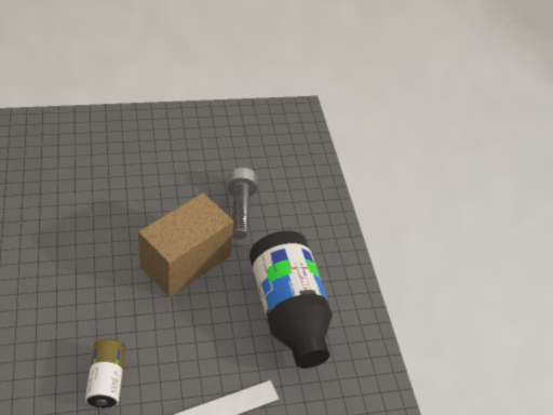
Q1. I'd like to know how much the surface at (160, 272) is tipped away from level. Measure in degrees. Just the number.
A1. 90

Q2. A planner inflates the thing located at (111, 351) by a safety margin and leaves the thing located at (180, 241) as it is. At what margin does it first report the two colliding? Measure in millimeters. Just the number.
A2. 67

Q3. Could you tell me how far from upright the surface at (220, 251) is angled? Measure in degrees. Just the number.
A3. 0

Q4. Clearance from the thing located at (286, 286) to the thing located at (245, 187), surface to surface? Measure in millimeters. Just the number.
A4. 31

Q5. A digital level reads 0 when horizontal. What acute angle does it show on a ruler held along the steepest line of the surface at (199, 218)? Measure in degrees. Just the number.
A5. 0

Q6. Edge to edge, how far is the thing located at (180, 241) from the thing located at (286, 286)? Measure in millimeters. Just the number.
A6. 23

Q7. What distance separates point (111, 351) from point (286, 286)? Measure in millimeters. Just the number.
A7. 154

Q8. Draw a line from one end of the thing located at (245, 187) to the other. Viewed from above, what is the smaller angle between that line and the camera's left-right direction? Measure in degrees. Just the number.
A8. 89

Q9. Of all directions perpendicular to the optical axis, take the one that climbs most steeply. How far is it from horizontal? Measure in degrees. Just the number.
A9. 41

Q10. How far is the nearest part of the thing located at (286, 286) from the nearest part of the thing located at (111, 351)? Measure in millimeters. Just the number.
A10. 122

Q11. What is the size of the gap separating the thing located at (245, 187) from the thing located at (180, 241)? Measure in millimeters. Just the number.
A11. 11

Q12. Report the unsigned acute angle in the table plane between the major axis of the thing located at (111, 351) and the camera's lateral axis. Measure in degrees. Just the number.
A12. 89

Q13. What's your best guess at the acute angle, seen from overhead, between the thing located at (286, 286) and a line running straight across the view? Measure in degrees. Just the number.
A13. 76

